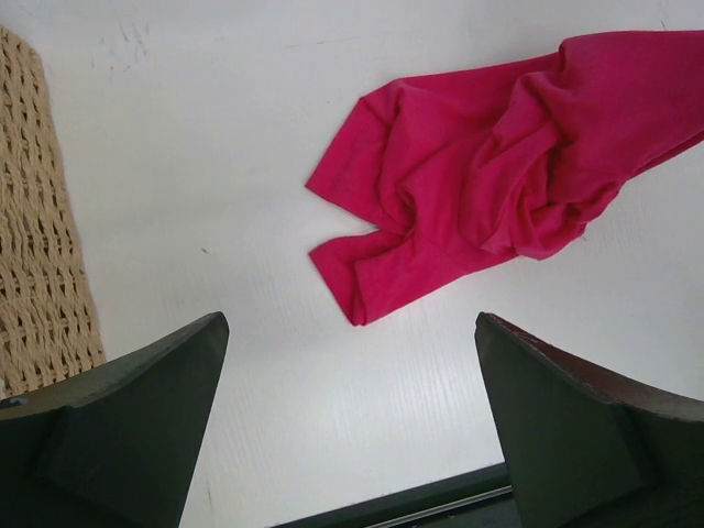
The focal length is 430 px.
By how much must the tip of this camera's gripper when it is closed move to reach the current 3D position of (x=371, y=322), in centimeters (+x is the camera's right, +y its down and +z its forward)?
(1.8, 3.3, 27.0)

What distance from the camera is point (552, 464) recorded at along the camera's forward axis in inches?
3.63

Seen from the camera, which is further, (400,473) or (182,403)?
(400,473)

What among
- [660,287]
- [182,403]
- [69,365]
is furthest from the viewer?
[660,287]

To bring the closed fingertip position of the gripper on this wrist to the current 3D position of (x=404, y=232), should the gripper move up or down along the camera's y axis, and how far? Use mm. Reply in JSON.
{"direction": "up", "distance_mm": 53}

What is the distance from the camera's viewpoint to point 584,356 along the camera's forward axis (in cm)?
45.2

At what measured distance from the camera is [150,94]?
0.388 m

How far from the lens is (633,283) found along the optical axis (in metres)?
0.457

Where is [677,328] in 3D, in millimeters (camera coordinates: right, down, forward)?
(353, 63, 466)

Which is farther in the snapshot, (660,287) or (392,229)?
(660,287)

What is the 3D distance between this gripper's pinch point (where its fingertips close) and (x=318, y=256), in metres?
0.255

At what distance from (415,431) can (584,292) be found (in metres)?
0.229

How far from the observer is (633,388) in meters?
0.082

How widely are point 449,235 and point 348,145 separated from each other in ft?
0.415

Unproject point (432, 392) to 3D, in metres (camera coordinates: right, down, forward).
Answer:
(0.078, 0.121, 0.430)

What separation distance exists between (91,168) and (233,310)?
0.587 feet

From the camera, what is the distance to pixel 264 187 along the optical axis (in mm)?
403

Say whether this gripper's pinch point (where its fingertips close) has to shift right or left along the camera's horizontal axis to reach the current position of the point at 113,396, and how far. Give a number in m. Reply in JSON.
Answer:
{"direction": "left", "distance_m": 0.043}

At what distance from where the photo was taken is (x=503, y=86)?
16.76 inches

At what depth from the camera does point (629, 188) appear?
0.454 m

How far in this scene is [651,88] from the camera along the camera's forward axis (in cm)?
31.5

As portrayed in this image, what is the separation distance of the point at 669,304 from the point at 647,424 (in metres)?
0.502

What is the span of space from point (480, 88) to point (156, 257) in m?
0.348

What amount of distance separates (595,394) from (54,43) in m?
0.484

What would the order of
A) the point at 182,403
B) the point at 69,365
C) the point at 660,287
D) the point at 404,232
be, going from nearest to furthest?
1. the point at 182,403
2. the point at 69,365
3. the point at 404,232
4. the point at 660,287

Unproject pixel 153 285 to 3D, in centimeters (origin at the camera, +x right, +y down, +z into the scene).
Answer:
(-18.4, 1.3, 39.3)
